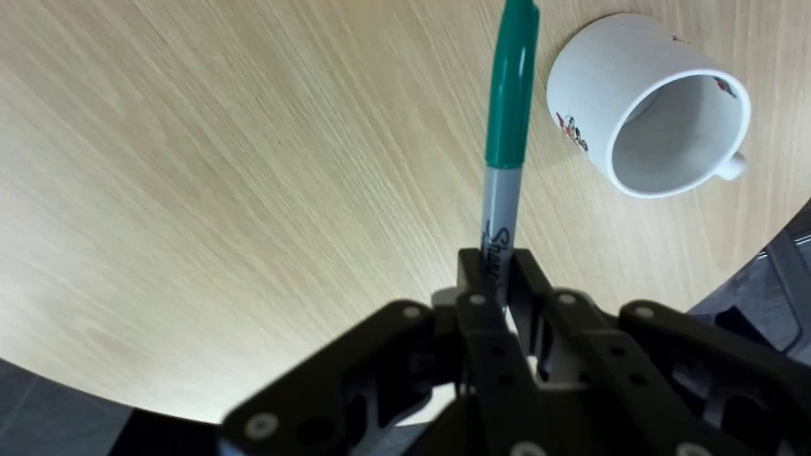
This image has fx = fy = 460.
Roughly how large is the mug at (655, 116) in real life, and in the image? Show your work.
Actual size: about 15.0 cm
Edges: (564, 48), (735, 177)
Apparent size = sqrt((735 - 564)^2 + (177 - 48)^2) = 214 px
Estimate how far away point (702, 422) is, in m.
0.076
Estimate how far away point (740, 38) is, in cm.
35.7
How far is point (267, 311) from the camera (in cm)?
48.4
